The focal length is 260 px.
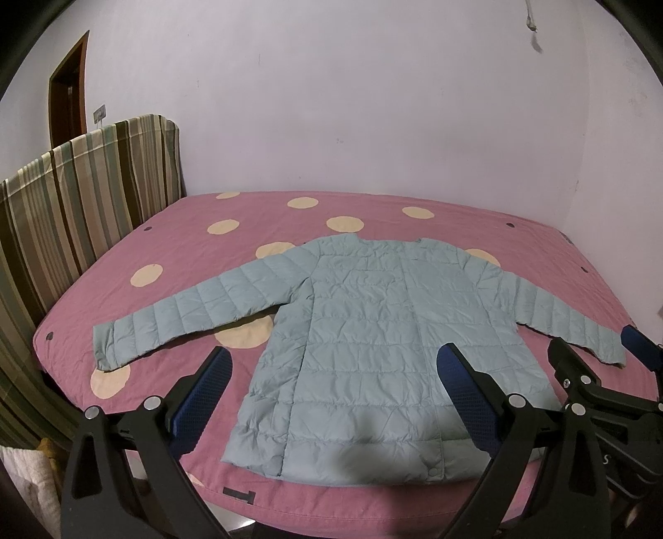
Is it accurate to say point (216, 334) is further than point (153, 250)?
No

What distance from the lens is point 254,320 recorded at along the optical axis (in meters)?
0.404

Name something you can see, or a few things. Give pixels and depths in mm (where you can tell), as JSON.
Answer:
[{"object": "pale blue-green quilted jacket", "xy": [365, 332], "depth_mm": 363}, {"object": "striped headboard", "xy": [83, 216]}, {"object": "plain wall", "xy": [332, 104], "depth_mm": 739}, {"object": "brown door", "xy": [68, 91]}]

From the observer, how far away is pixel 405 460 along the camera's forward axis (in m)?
0.208

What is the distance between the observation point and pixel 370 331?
36.3 centimetres

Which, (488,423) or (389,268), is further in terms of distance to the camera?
(389,268)

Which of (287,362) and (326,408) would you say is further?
(287,362)

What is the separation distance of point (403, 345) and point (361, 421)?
130 millimetres

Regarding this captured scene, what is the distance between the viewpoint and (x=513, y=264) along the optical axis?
543 mm

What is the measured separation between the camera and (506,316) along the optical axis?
1.270ft

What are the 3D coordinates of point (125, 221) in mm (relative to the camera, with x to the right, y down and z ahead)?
(-785, -212, 696)

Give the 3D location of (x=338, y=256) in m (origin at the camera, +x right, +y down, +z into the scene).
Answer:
(0.008, -0.044, 0.538)

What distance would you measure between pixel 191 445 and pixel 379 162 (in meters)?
0.933

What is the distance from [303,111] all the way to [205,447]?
38.03 inches

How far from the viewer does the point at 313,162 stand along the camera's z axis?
0.882 m

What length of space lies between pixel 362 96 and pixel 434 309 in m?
0.739

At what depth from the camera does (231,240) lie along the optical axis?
0.634 m

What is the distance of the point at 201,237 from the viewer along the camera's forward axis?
65.6cm
